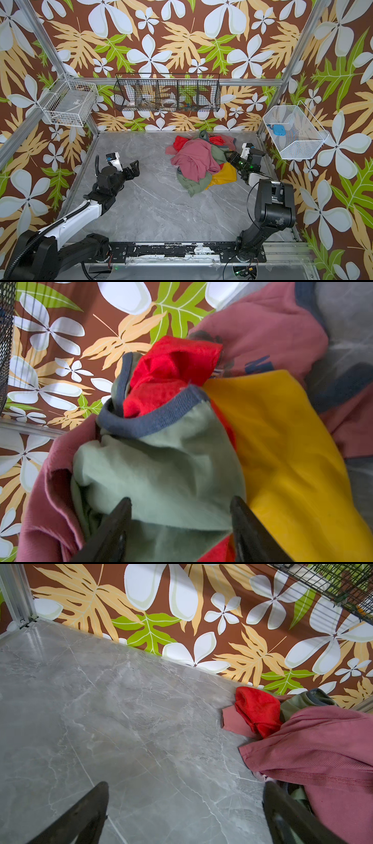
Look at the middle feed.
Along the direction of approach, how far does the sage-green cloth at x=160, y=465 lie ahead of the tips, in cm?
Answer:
3.2
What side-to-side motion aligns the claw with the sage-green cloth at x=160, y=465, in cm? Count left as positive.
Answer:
1.2
